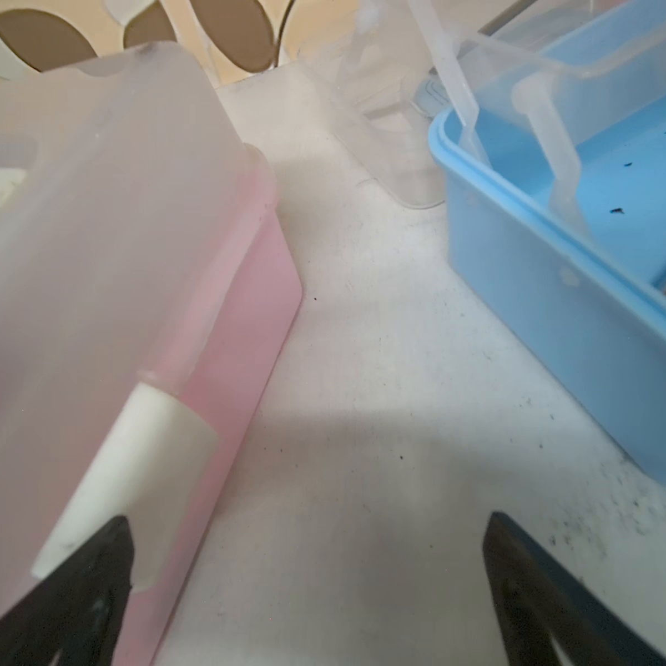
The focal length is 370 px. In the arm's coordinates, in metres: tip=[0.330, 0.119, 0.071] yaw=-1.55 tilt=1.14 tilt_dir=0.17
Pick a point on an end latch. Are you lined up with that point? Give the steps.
End latch: at (138, 479)
Spot straight below the gripper: (344, 572)
Offset right in the image ≈ -0.042 m
Offset up in the image ≈ 0.014 m
Image right, in the arm's axes = (cos(yaw), sin(yaw)) = (cos(-1.55), sin(-1.55)) = (0.021, -1.000)
Image up, in the arm's axes = (-sin(yaw), cos(yaw)) = (1.000, 0.021)
Move = offset right × image right + offset up × image up = -0.042 × (0.021, -1.000) + 0.014 × (1.000, 0.021) = (0.013, 0.042) m
Target = tip + move = (0.330, 0.119) + (0.013, 0.042) = (0.343, 0.161) m
Length of the move = √(0.013² + 0.042²) = 0.044 m
Lined up (within 0.02 m)? 0.044 ≥ 0.02, so no
